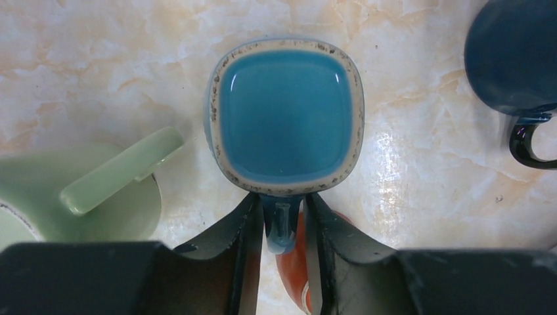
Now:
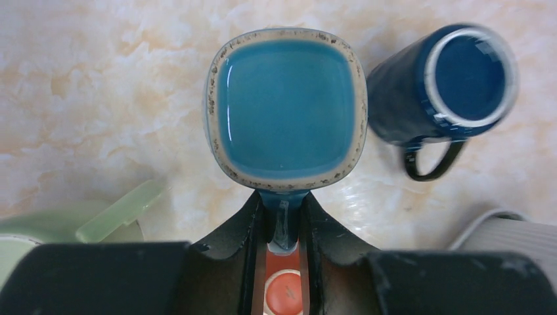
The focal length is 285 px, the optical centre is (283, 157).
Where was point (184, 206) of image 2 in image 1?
[211, 163]
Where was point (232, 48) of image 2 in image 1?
moved
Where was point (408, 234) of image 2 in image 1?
[491, 231]
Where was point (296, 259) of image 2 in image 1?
hidden
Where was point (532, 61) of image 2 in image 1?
out of view
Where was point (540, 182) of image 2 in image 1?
out of view
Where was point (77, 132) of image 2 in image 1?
[81, 54]
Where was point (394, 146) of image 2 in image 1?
[500, 113]
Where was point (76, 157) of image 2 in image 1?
[81, 87]
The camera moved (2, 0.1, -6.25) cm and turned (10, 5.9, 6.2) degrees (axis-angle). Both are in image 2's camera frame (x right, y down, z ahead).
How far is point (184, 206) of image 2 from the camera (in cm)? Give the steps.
In image 1: (211, 163)
Lens distortion: small
Corrected for the turn = (211, 163) rotated by (-10, -5.9, -6.2) degrees = (181, 224)
Parallax in y = 224 - 206 = 18 px
Pixels from centre = 224 - 157 = 67 px
Depth = (focal length × move down - pixels from centre × move ahead) / parallax = (285 × 0.1 - 67 × (-6.25)) / 18 = (28.5 - (-418.75)) / 18 = 447.25 / 18 = 24.8 cm
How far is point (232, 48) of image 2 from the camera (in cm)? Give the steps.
In image 1: it moved, so can't triangulate
Depth ≈ 9.2 cm
